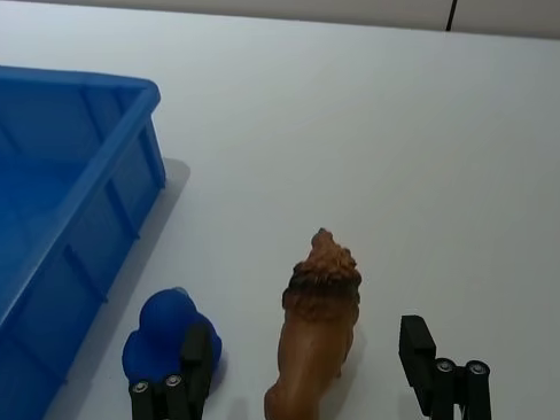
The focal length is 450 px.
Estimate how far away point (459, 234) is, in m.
0.29
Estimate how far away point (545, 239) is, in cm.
29.1
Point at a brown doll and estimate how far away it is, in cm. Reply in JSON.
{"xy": [315, 328], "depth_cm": 18.3}
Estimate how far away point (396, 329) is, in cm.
25.0
